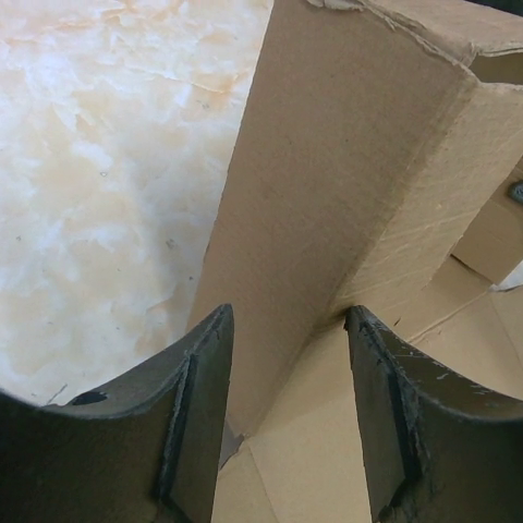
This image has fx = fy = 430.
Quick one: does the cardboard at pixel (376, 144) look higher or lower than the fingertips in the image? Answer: higher
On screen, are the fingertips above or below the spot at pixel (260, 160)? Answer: below
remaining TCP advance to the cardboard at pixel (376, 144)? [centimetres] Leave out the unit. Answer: 1.7
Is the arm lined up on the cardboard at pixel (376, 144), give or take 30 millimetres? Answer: no
